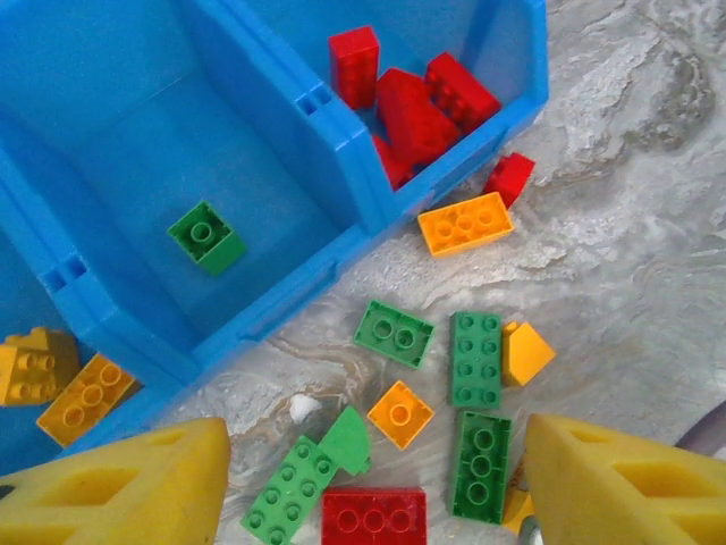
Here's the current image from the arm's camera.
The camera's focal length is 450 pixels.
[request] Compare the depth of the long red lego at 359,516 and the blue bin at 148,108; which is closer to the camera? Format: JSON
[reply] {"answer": "long red lego"}
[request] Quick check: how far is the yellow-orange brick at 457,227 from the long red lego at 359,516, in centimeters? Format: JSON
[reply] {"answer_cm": 20.1}
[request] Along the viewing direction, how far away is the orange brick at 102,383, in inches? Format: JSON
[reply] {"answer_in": 11.0}
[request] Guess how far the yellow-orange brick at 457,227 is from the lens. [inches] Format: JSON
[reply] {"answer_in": 12.6}
